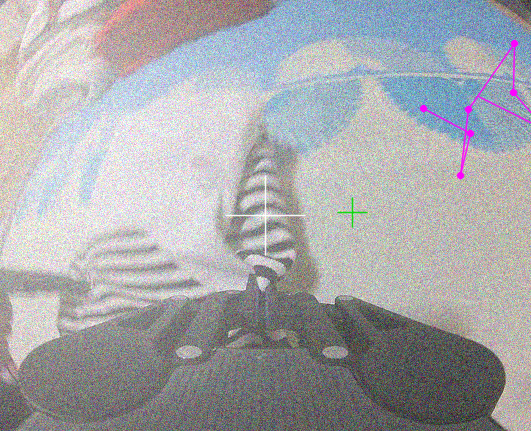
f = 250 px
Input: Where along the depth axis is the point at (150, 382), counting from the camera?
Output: 43 mm
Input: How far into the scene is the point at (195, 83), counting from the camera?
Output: 429 mm
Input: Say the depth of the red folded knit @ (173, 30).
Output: 547 mm
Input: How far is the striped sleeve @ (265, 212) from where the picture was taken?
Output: 173 mm
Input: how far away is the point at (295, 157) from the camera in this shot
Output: 259 mm
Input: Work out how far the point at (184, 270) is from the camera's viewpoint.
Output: 173 mm
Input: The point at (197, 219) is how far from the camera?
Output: 173 mm
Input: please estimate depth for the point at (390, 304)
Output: 168 mm
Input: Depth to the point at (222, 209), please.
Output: 169 mm
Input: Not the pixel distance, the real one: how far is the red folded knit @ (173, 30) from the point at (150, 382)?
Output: 839 mm
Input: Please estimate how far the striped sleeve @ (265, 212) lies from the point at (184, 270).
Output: 73 mm
